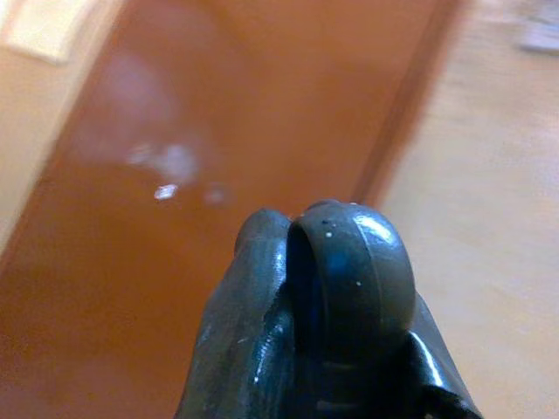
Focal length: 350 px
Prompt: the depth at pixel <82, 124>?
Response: approx. 85.5 cm

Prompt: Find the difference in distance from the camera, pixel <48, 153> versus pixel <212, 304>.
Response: approx. 84.8 cm

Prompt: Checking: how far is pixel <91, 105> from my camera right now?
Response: approx. 85.6 cm

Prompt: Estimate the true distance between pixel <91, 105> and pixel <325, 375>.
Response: approx. 96.2 cm

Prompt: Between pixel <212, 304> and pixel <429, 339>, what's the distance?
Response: approx. 3.9 cm

